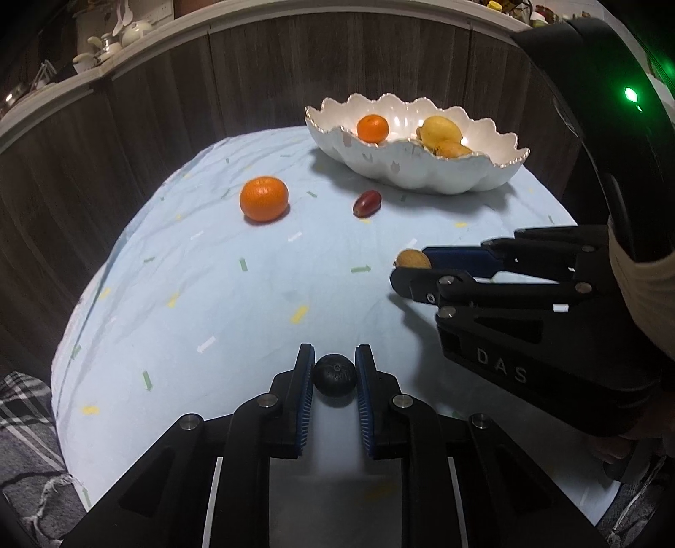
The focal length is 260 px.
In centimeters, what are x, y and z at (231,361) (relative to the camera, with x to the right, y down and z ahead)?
(-6.0, 4.4, 14.0)

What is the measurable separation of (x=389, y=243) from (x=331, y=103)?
265mm

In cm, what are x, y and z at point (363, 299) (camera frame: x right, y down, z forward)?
(1.9, 0.8, 16.8)

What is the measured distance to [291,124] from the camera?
535 mm

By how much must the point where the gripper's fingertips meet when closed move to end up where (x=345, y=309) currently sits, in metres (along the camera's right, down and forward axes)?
(0.007, -0.020, 0.033)

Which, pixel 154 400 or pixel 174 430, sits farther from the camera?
pixel 154 400

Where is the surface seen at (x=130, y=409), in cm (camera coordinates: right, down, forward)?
(-12.9, 7.8, 11.2)

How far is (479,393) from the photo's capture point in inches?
4.77

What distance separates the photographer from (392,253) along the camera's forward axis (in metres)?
0.20

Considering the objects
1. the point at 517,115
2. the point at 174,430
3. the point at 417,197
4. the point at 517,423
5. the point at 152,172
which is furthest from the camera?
the point at 152,172

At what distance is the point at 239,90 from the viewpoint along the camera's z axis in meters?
0.45

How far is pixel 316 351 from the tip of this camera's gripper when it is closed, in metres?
0.02

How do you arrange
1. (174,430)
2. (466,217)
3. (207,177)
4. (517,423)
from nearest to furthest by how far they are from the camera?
(174,430), (517,423), (466,217), (207,177)

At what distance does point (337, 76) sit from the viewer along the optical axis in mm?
434

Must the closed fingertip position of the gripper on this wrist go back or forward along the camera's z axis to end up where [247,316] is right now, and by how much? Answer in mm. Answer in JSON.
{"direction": "forward", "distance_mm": 30}

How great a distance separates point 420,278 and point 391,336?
41mm

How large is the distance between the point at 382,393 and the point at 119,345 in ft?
0.61

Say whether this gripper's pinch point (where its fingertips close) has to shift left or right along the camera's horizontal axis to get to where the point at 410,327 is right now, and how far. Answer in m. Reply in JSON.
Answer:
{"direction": "right", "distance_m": 0.047}

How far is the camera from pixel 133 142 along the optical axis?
514mm

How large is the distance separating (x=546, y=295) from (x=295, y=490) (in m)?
0.13

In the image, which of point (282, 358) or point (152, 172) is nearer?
point (282, 358)

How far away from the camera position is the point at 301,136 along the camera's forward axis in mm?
375

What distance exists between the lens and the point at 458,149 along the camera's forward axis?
25.4cm

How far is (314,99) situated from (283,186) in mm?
430

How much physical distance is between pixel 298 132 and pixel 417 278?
385mm

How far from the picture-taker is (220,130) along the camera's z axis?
1.755 feet

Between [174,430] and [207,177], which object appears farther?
[207,177]
